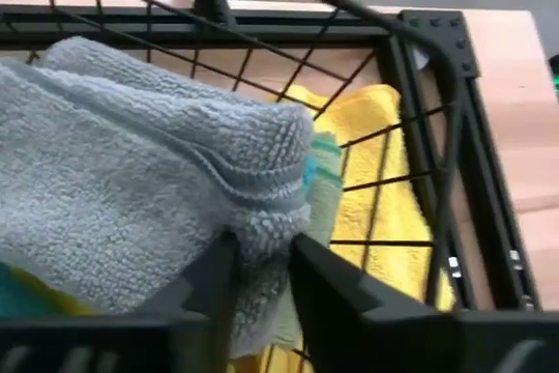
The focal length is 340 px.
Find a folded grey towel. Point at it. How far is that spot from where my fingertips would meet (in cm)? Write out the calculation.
Where the fingertips would meet: pixel (266, 244), depth ≈ 10.9 cm
Folded grey towel: pixel (104, 177), depth ≈ 11.1 cm
Forward = object depth - fingertip depth = 11.1 - 10.9 = 0.2 cm
Right of the fingertips ≈ -5.4 cm
Down from the fingertips ≈ -2.2 cm
Distance = sqrt(forward^2 + right^2 + down^2) = sqrt(0.2^2 + (-5.4)^2 + (-2.2)^2) = 5.8 cm
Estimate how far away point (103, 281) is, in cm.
10.7
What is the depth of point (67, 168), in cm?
11.3
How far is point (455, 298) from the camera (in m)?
0.237
